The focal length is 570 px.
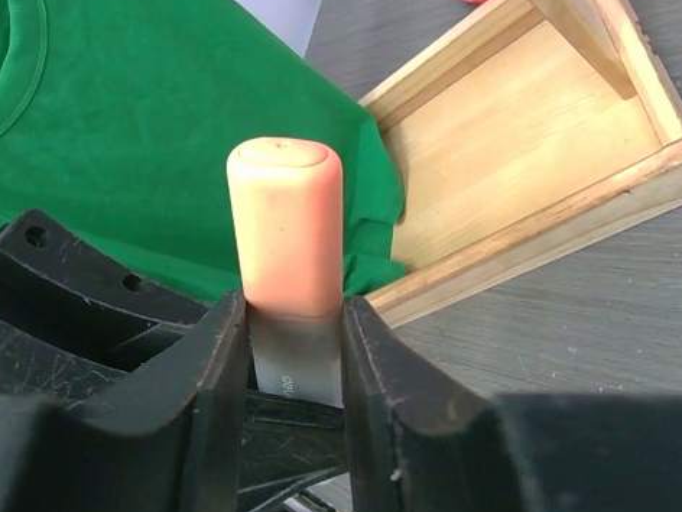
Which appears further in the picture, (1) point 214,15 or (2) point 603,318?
(1) point 214,15

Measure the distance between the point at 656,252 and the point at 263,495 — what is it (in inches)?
13.48

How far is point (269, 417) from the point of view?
147mm

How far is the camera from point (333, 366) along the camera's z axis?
0.478 ft

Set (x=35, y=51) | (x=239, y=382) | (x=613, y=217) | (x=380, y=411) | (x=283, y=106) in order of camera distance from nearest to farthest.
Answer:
(x=380, y=411) → (x=239, y=382) → (x=35, y=51) → (x=613, y=217) → (x=283, y=106)

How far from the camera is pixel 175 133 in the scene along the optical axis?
0.430 meters

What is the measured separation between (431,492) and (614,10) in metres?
0.454

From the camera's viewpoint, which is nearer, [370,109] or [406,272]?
[406,272]

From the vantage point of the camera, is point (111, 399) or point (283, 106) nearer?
point (111, 399)

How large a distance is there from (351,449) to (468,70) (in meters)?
0.519

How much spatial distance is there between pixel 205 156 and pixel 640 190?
1.026ft

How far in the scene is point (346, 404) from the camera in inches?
4.71

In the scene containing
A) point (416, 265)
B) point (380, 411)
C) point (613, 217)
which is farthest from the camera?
point (416, 265)

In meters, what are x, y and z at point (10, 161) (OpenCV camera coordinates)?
(-0.214, -0.061, 0.352)

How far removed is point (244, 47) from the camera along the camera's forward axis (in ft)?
1.547

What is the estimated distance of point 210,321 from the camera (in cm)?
11.8

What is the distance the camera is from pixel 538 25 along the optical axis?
1.710ft

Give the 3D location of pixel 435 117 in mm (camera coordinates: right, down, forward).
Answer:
(96, -141, 582)

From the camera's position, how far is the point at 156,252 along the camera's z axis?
434 mm

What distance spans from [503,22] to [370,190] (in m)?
0.196

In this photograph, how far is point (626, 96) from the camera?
43.5 centimetres

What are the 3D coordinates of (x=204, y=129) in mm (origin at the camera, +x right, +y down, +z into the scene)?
(-110, -102, 447)

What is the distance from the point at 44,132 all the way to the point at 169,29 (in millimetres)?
128
